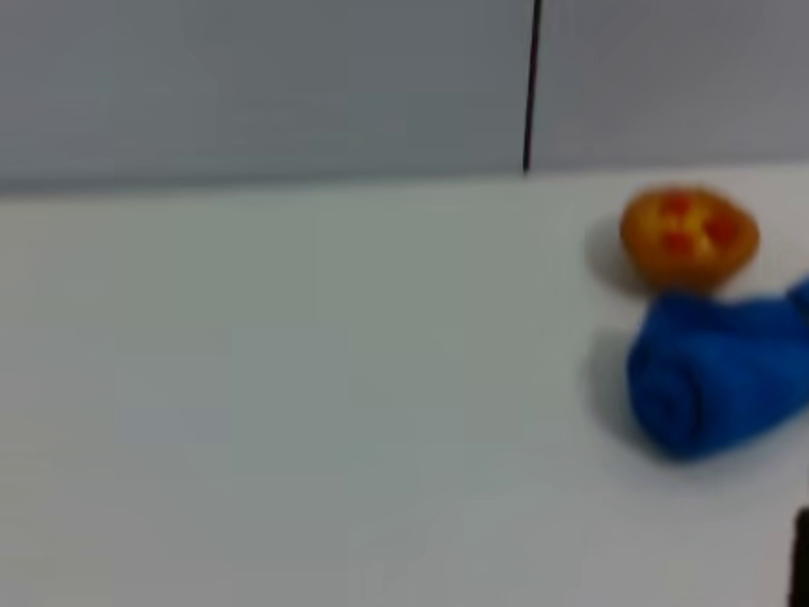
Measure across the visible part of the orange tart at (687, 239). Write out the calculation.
True size ≈ 6.8 cm
Opposite edges: (622, 239), (758, 239)
Size in the image = 758 - 622 = 136 px
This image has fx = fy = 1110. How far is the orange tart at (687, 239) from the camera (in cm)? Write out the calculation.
Distance = focal length * true size / size in the image = 1110 * 6.8 / 136 = 55.5 cm
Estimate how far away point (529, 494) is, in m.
0.507
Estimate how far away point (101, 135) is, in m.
0.664
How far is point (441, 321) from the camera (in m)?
0.596
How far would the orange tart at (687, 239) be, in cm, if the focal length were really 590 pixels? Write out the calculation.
Distance = focal length * true size / size in the image = 590 * 6.8 / 136 = 29.5 cm
